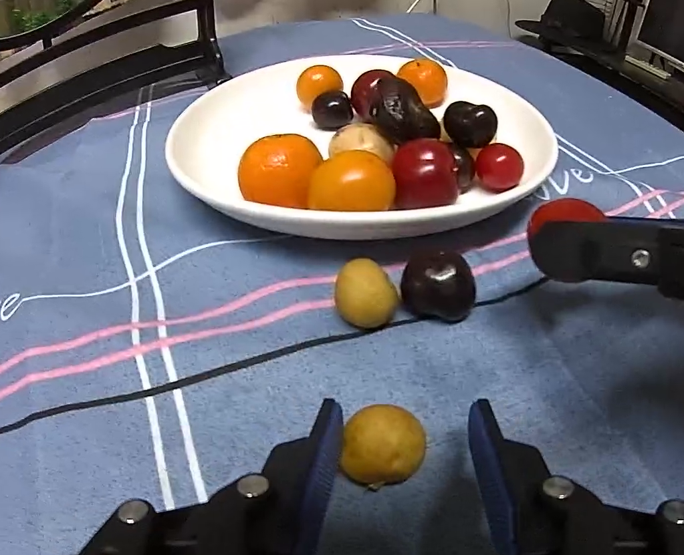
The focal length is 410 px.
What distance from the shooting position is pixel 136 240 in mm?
213

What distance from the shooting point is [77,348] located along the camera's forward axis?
0.16 metres

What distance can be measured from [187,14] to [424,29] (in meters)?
0.68

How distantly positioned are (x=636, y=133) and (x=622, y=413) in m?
0.30

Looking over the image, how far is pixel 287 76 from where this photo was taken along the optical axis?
32.3 cm

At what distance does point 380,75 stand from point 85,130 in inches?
11.93

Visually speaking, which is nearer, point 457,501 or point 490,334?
point 457,501

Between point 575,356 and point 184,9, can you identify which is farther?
point 184,9

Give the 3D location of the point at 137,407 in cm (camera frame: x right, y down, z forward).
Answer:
(-8.6, 5.1, 14.8)

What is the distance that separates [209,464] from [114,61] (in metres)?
0.40

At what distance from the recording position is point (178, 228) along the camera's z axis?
0.22 m

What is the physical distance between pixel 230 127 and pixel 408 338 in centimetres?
20.9

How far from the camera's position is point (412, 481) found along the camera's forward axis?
0.410 ft

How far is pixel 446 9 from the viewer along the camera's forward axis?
100.7 cm

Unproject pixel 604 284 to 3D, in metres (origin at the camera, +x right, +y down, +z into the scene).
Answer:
(0.131, 0.002, 0.177)

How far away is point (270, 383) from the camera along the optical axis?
154mm

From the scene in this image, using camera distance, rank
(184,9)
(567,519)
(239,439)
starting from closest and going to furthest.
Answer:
(567,519) → (239,439) → (184,9)

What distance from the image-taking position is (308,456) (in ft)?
0.30

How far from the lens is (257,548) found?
0.208 feet

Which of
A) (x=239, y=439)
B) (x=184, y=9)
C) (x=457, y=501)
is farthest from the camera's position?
(x=184, y=9)

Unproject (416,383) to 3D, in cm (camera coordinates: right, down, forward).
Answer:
(2.8, 4.0, 15.1)

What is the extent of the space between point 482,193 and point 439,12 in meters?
1.10

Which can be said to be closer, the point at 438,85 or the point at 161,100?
the point at 438,85
